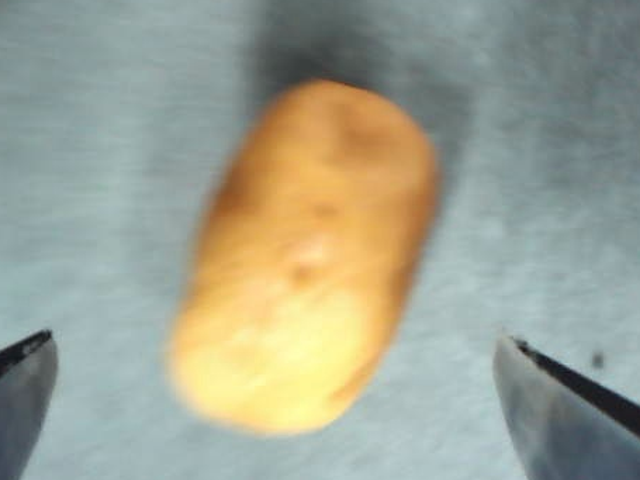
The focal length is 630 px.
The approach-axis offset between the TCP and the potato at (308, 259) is 2.0 cm.
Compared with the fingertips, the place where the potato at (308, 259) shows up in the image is higher.
